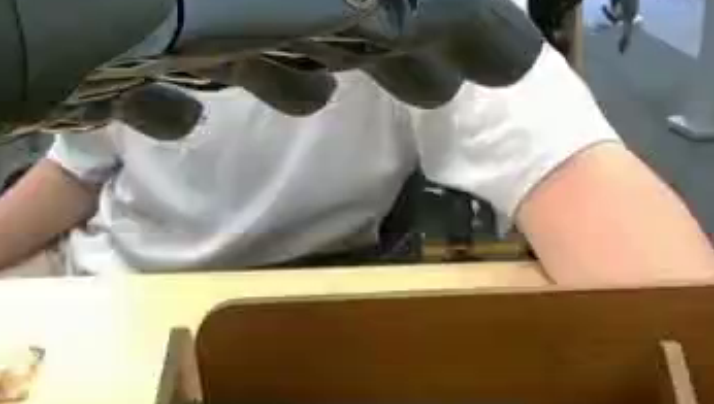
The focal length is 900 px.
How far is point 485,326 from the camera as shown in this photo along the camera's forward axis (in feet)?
0.578

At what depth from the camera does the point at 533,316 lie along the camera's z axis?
175 millimetres

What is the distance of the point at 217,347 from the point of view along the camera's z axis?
17.9 cm

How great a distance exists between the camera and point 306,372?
18.1cm

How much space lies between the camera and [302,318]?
17.7cm

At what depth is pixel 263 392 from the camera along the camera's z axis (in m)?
0.183

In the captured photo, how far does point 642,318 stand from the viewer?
0.174m
